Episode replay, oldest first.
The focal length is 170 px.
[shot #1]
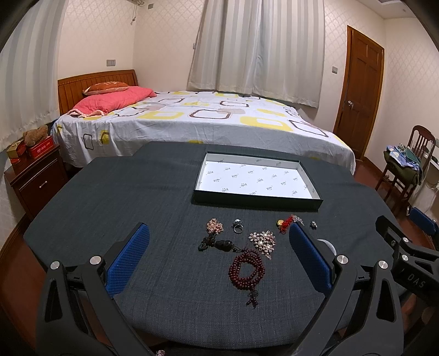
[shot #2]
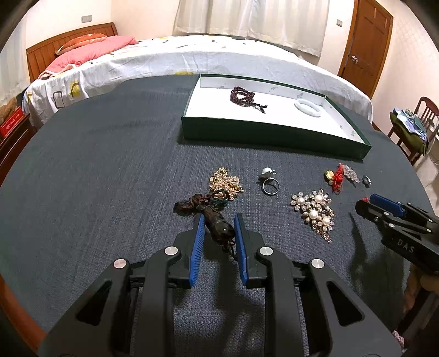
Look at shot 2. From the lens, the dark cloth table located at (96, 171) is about 173 millimetres away.
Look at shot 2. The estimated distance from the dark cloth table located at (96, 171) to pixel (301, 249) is 246 millimetres.
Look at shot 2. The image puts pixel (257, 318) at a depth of 95 millimetres.
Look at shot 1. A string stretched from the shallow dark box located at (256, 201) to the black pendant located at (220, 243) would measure 138 millimetres.
